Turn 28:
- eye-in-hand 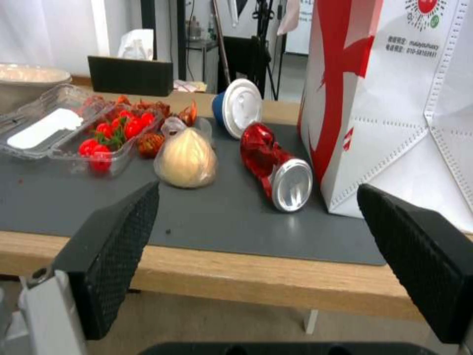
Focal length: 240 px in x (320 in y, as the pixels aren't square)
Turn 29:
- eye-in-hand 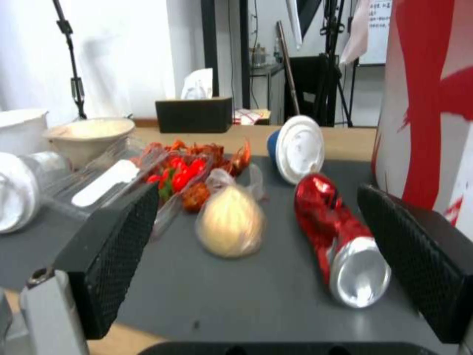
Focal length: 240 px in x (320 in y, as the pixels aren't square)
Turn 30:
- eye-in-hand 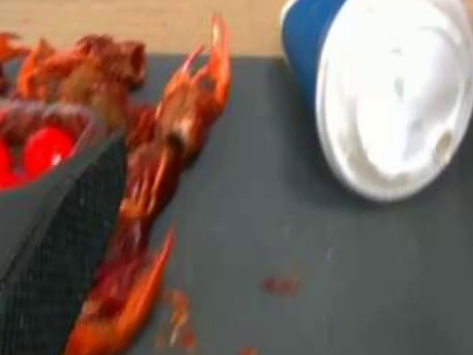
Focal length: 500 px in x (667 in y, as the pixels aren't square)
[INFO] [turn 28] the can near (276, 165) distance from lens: 31.1 centimeters
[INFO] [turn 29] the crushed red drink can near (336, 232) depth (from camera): 26.2 centimeters
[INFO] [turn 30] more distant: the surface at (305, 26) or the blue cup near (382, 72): The surface at (305, 26)
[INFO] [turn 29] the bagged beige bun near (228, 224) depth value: 30.6 centimeters
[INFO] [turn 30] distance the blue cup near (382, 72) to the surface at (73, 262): 16.8 centimeters
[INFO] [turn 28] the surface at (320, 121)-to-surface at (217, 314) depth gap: 74.5 centimeters
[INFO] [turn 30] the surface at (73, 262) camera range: 9.9 centimeters
